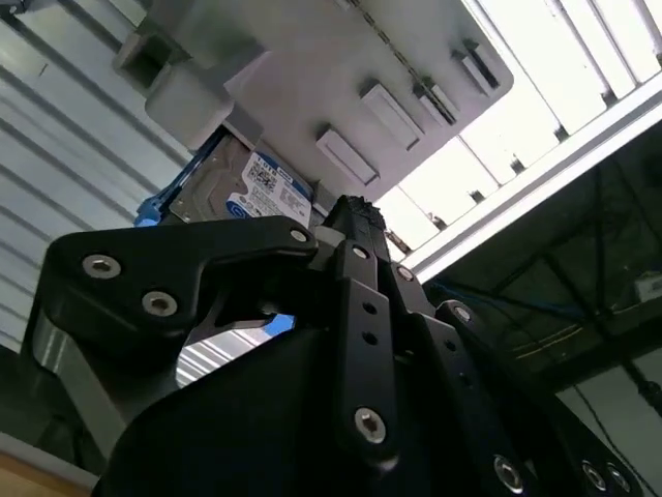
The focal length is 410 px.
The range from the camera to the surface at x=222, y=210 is 22.3 centimetres.
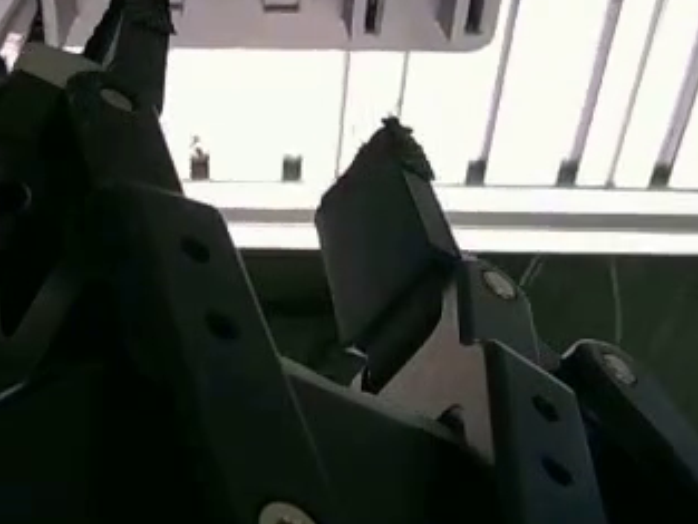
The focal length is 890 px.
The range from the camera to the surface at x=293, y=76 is 35.7 centimetres.
